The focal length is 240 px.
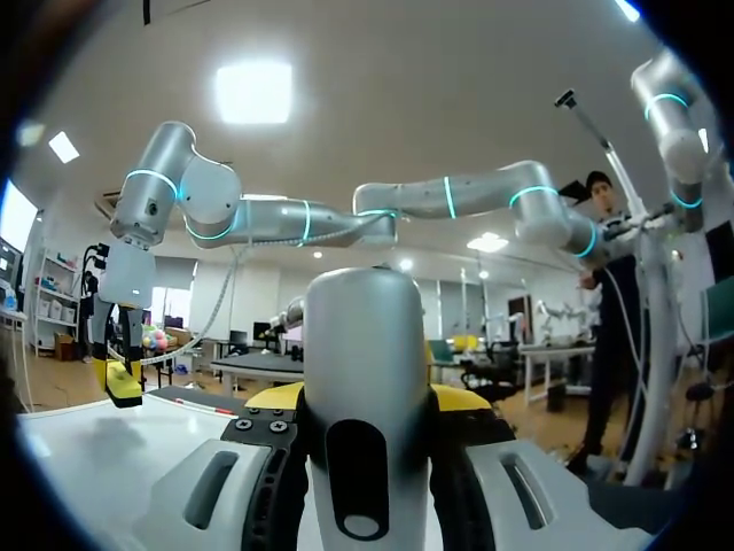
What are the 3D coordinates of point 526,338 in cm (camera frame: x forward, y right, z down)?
(453.7, 343.1, 120.0)

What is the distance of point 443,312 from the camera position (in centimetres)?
524.6

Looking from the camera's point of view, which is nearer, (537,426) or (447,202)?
(447,202)

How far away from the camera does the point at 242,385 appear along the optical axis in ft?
11.554

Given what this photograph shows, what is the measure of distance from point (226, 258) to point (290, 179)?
281.3 cm

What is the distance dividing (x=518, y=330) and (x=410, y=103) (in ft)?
15.742

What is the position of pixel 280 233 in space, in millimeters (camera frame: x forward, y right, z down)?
(437, -178, -97)

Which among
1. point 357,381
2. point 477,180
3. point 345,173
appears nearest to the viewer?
point 357,381

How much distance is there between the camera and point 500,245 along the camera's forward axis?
12.990 feet

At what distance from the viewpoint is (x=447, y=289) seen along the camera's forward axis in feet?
17.550

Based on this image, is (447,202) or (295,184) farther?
(295,184)

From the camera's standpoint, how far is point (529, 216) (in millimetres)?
408

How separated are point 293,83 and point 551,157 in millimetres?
2584

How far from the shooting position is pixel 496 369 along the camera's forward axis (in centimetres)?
196.1

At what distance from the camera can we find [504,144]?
1.831 meters

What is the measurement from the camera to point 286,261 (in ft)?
15.257

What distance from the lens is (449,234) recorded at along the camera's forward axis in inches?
148.32

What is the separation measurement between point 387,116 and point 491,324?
179.16 inches

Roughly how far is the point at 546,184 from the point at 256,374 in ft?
4.837

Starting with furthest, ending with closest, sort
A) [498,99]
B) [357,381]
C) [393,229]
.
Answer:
[498,99]
[393,229]
[357,381]

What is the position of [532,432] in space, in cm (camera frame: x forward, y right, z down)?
(158.6, 149.3, 138.3)

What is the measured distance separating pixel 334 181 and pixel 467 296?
3671 mm

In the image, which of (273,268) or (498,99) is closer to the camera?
(498,99)
